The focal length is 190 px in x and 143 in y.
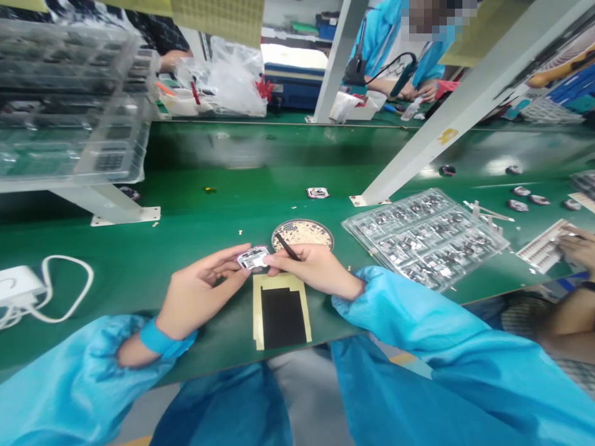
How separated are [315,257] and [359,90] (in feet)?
2.660

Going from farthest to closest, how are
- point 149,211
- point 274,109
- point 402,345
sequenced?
point 274,109, point 149,211, point 402,345

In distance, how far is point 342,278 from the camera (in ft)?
0.844

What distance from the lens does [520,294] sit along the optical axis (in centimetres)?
62.4

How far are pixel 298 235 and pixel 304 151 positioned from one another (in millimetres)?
567

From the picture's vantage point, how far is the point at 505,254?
437 mm

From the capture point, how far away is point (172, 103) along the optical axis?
0.508 meters

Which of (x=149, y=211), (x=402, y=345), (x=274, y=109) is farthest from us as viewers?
(x=274, y=109)

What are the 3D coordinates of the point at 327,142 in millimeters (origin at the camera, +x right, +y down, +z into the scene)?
(120, -418, 749)

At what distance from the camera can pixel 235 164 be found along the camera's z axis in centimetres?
72.0

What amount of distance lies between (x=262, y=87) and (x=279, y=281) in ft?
2.262

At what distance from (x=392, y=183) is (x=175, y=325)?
42.3 cm

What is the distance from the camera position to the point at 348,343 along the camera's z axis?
0.318m

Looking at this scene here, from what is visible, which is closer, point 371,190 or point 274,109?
point 371,190

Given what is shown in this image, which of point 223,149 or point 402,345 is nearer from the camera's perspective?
point 402,345

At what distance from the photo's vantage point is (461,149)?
108.3 cm

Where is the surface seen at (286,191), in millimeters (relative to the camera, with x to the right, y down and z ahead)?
(-25, -95, 444)

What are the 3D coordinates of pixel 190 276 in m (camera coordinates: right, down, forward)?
(-0.124, 0.083, 0.227)

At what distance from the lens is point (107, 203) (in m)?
0.285

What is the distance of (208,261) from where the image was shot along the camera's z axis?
0.790 ft

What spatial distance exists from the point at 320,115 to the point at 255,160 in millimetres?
303

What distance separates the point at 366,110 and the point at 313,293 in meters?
0.761
